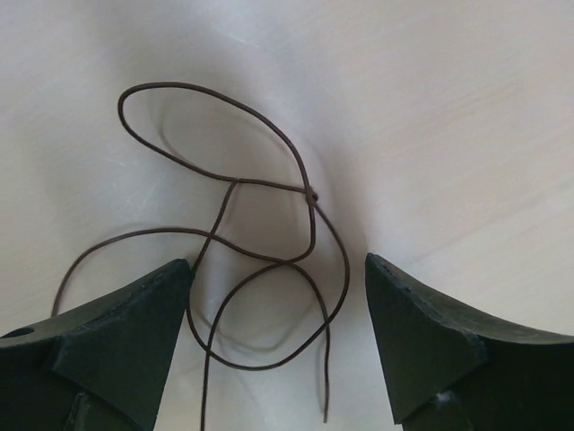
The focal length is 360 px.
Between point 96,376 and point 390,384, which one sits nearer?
point 96,376

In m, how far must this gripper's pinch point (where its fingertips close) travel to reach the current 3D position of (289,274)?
0.012

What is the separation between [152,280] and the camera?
0.367 ft

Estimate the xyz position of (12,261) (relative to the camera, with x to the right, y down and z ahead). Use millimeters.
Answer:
(-121, 19, 153)

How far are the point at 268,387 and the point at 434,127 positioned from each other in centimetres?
14.0

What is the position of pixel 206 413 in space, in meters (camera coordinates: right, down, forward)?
(-0.039, 0.093, 0.167)

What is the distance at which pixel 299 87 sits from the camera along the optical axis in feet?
0.480

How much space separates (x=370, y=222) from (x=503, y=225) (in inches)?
2.39

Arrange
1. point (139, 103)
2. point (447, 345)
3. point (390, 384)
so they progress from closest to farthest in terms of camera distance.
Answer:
point (447, 345), point (390, 384), point (139, 103)

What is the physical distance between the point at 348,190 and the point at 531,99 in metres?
0.088

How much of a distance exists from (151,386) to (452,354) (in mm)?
85

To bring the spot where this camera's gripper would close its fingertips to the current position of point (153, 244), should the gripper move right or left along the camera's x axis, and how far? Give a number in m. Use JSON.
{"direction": "left", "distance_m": 0.053}

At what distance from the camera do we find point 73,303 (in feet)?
0.514

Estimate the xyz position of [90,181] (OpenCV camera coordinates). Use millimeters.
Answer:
(-84, -15, 149)

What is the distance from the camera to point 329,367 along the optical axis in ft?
0.544

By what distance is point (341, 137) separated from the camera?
5.91 inches

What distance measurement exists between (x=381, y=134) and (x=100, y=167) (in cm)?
11.9

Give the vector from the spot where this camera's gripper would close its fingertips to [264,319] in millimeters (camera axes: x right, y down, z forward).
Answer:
(-6, 27, 12)

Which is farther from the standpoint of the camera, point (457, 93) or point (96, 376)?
point (457, 93)

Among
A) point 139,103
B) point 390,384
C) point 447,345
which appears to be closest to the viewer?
point 447,345

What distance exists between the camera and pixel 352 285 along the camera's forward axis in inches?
6.30

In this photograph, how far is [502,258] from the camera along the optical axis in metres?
0.161

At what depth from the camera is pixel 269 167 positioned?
5.93 inches

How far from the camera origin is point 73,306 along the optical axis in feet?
0.514

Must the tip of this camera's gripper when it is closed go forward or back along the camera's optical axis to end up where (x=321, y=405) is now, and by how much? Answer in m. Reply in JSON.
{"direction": "forward", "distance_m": 0.020}

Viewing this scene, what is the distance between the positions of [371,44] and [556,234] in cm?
11.9

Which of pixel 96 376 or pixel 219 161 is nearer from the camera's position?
pixel 96 376
